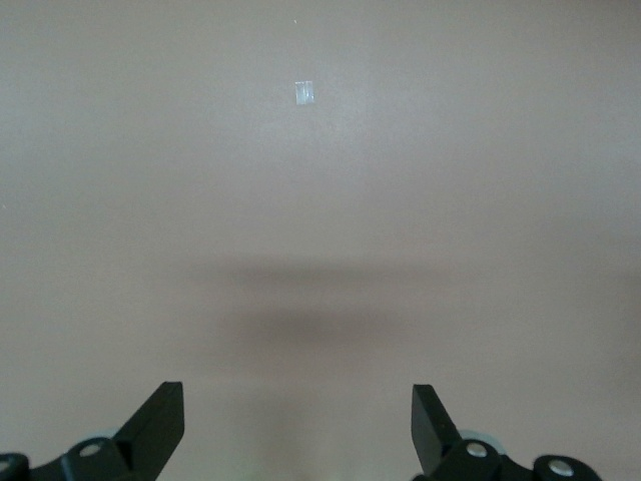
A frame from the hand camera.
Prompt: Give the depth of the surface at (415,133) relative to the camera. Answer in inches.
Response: 21.5

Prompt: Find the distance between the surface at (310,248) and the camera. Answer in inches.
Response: 23.0

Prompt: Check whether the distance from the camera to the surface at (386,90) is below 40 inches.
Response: Yep.

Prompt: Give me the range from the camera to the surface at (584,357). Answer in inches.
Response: 24.3

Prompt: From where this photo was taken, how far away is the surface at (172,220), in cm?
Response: 57.9

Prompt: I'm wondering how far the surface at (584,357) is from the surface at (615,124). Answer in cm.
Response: 35.7

